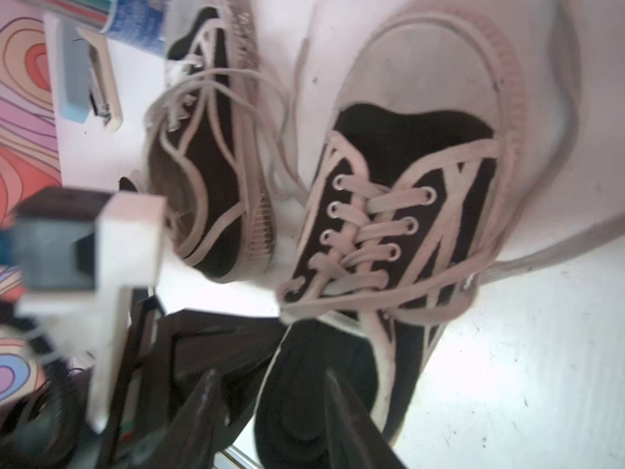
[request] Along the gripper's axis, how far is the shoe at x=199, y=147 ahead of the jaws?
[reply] About 13.7 cm.
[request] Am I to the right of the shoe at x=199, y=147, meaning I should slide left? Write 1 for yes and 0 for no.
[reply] 1
